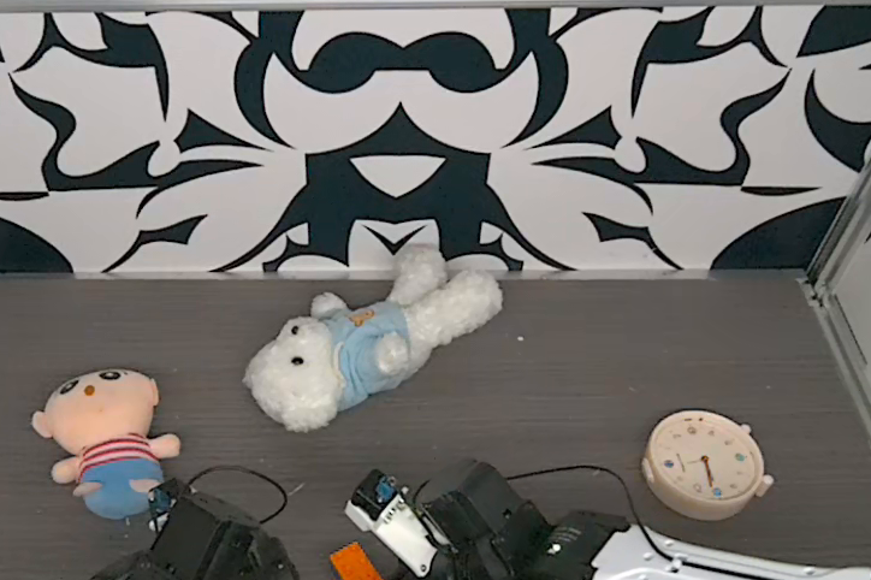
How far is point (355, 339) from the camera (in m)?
1.030
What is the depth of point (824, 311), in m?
1.263
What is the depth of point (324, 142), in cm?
111.8
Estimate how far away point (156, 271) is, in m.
1.236
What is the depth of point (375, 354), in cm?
99.6
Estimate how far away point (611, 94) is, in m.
1.078
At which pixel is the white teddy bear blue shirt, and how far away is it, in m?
(313, 366), 1.026 m
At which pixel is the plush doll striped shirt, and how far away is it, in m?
(106, 416), 0.982 m
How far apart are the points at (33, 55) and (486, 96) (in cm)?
51.7
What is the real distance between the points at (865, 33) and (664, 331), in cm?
42.0
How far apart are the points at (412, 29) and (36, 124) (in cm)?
45.8
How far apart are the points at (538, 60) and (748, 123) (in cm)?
27.8
